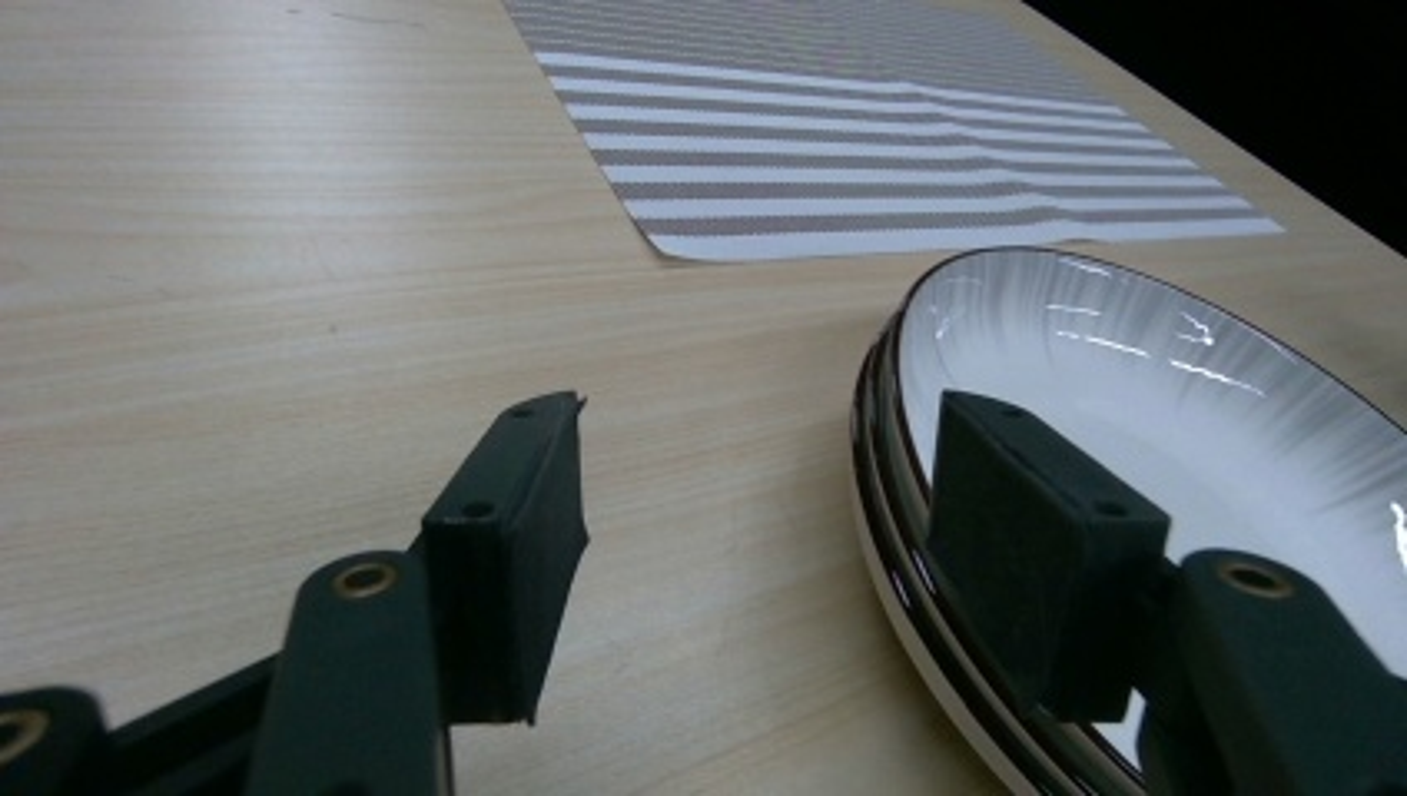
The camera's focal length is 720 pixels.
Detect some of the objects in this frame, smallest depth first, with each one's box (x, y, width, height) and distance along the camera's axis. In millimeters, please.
white ceramic plate: [893, 249, 514, 428]; 220 mm
striped placemat: [508, 0, 770, 259]; 324 mm

